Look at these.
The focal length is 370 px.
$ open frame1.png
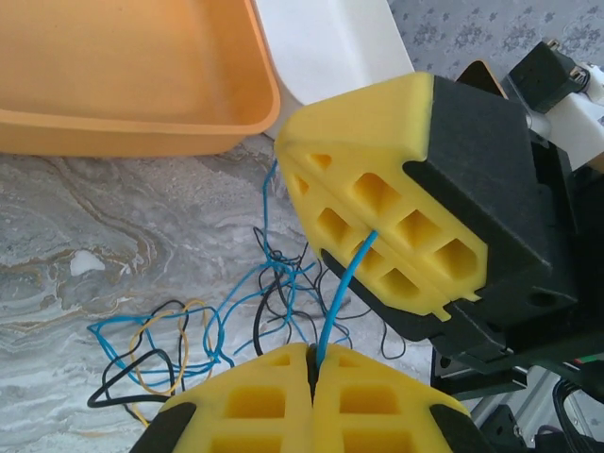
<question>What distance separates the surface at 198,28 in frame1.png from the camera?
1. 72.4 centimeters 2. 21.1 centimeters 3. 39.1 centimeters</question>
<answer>3</answer>
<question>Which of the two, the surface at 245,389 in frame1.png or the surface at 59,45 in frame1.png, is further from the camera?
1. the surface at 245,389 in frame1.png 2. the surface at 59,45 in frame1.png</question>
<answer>2</answer>
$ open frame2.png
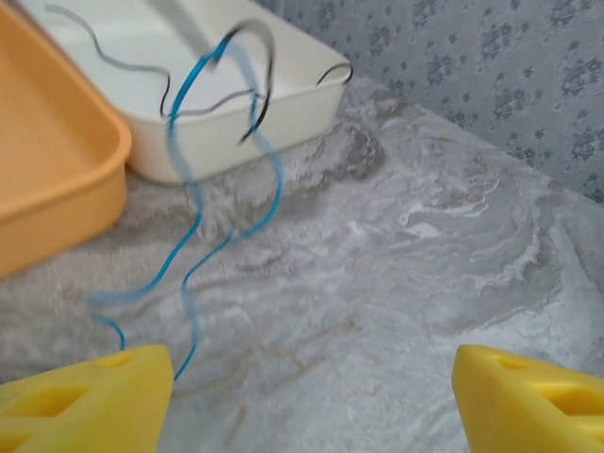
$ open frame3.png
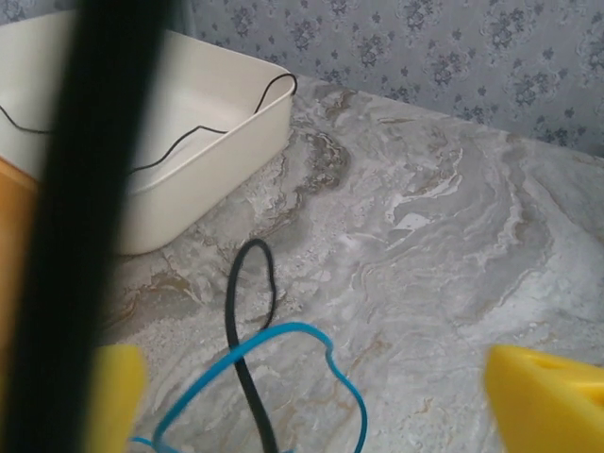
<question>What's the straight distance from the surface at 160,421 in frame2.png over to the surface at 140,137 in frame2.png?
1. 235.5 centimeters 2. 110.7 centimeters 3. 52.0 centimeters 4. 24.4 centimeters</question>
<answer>4</answer>
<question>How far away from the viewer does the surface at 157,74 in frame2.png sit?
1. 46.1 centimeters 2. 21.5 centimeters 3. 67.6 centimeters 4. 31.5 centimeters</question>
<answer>1</answer>
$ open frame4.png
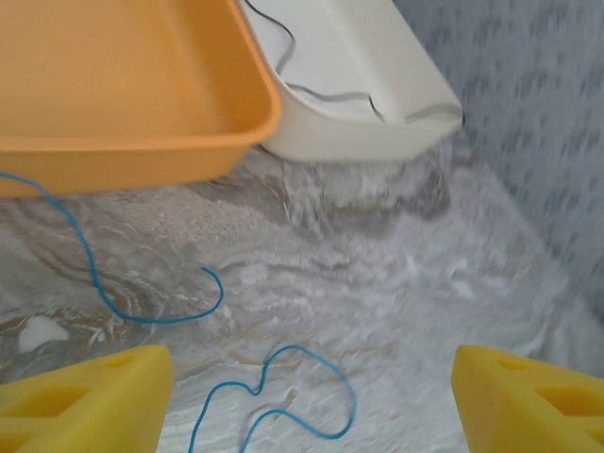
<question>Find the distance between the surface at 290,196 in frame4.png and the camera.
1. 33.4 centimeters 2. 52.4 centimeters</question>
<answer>1</answer>
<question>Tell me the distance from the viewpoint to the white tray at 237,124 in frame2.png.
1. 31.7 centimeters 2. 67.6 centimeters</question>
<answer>1</answer>
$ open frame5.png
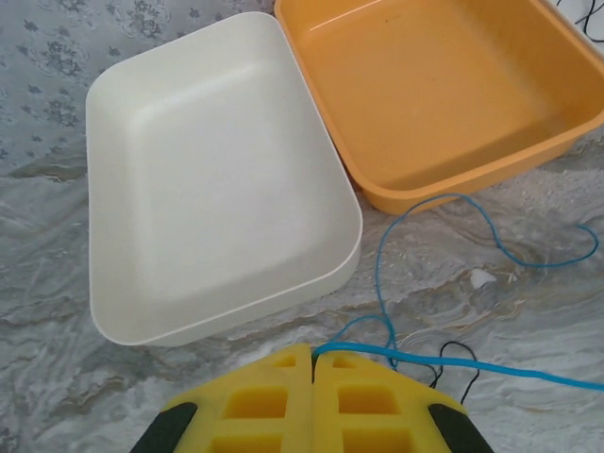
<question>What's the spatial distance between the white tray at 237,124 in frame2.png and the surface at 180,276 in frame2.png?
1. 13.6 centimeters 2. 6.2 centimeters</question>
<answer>1</answer>
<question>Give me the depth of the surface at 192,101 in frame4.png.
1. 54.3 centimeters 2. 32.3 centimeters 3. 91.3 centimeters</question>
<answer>2</answer>
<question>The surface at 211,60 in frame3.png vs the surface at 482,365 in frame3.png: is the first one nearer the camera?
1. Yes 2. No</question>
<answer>2</answer>
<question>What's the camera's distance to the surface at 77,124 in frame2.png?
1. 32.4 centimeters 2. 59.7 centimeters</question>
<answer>1</answer>
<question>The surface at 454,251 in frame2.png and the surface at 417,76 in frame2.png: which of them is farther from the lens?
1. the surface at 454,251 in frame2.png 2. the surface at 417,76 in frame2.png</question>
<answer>2</answer>
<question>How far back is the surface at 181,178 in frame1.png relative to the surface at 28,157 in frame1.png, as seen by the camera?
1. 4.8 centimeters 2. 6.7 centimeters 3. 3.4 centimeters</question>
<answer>2</answer>
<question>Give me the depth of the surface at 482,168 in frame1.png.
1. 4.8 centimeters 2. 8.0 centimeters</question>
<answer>2</answer>
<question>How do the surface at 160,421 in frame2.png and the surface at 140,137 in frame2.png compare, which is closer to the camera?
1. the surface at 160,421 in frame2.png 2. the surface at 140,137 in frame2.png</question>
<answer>1</answer>
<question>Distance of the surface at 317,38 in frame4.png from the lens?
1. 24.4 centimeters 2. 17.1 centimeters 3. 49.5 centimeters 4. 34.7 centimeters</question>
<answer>3</answer>
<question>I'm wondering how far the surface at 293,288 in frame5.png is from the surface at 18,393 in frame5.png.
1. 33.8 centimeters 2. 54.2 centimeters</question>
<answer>1</answer>
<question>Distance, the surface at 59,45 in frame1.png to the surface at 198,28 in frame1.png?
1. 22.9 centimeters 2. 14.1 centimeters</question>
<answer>2</answer>
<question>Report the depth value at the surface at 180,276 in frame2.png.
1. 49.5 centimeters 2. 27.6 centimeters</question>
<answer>2</answer>
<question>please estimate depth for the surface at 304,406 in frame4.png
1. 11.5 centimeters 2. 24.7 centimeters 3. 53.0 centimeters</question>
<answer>2</answer>
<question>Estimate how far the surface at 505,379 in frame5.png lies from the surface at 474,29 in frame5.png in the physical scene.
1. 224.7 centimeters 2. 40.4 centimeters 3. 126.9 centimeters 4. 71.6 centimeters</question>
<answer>2</answer>
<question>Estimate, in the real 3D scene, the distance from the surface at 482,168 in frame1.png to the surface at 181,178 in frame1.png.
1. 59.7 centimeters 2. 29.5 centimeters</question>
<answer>2</answer>
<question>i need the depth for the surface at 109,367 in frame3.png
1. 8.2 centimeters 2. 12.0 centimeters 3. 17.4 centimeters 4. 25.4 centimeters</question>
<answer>1</answer>
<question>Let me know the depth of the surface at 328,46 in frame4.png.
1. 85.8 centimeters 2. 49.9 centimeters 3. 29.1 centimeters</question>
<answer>2</answer>
